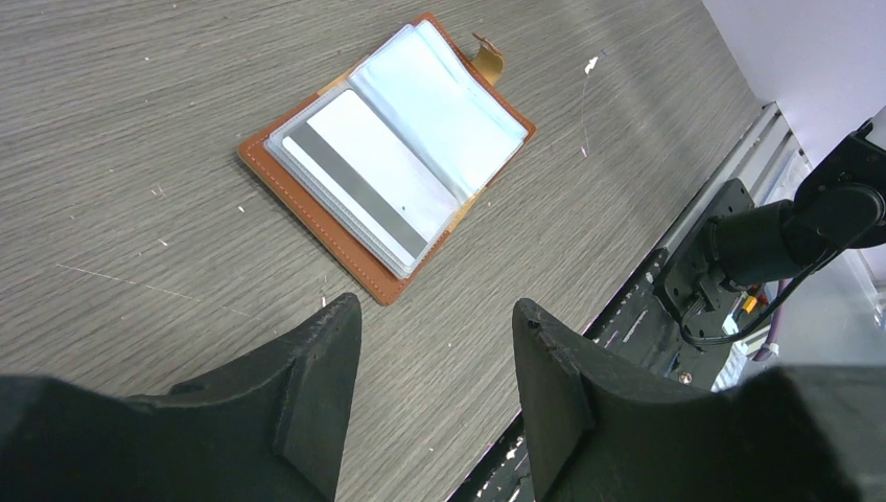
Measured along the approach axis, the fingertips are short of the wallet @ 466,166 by 125 millimeters.
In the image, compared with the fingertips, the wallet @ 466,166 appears higher.
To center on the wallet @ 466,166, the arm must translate right.
